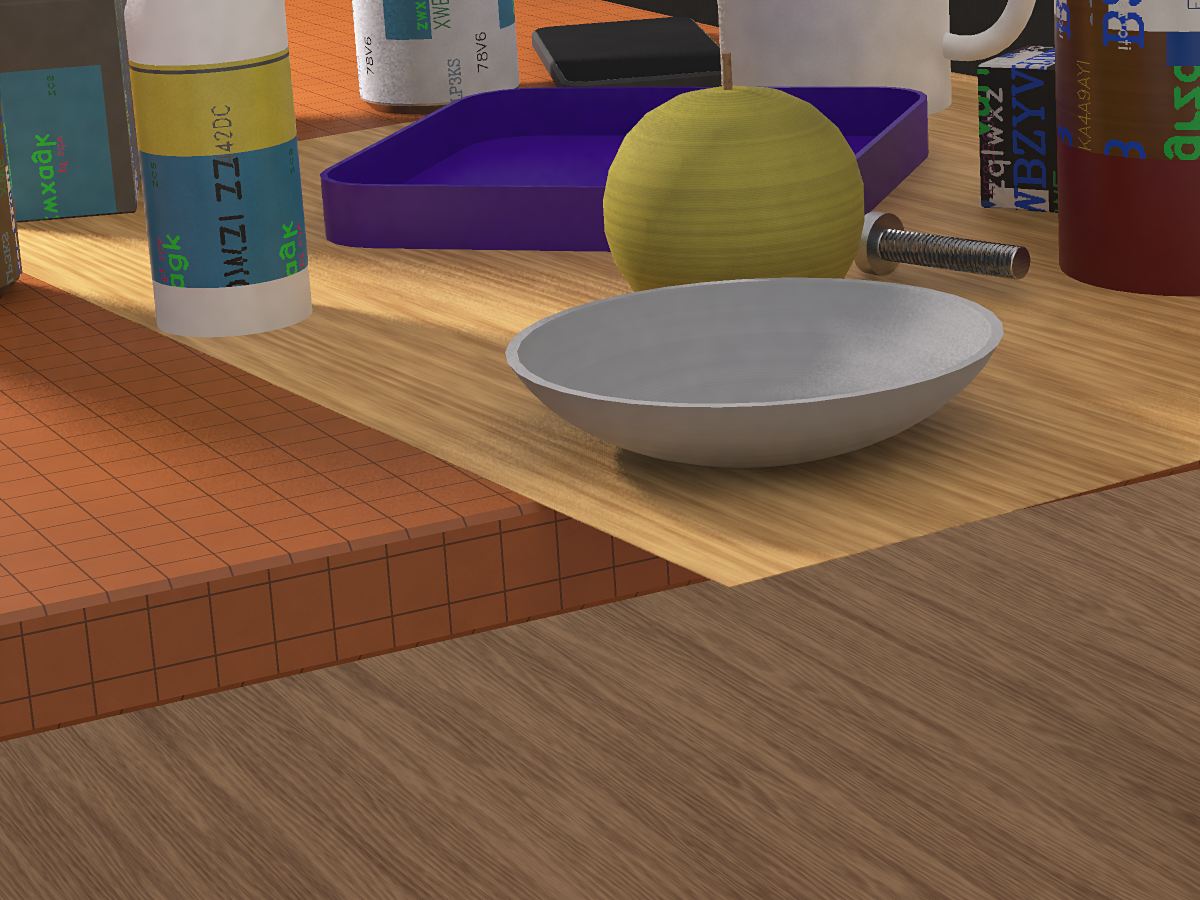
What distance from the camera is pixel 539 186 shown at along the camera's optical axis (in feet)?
3.214

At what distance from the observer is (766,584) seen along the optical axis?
10.862ft

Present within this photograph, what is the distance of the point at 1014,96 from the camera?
3.241 ft

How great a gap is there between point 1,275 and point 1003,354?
0.325m

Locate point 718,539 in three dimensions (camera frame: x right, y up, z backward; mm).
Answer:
(27, -20, -694)

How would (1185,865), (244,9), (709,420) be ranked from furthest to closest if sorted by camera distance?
(1185,865) → (244,9) → (709,420)

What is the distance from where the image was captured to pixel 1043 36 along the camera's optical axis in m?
4.984

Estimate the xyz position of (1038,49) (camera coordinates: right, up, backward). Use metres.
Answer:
(0.146, 0.133, -1.012)

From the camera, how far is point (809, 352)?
80.9cm

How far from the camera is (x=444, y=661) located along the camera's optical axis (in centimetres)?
314.4

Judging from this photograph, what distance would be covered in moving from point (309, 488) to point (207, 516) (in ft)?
0.096

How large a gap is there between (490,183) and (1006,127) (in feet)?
0.629

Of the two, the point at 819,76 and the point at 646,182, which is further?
the point at 819,76

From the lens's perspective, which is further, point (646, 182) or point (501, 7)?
point (501, 7)

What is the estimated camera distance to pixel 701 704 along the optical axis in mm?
2985

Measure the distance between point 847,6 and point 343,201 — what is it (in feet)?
0.782

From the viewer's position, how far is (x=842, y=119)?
3.674 ft
